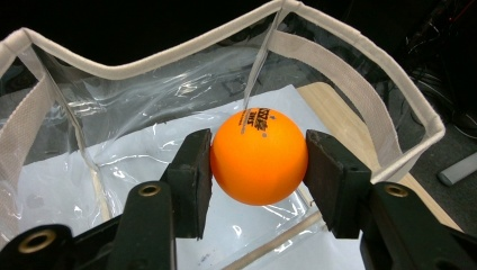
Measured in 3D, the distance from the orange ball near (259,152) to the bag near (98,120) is twenty-six centimetres.
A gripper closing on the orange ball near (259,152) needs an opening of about three centimetres.
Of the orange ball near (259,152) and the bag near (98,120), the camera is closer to the orange ball.
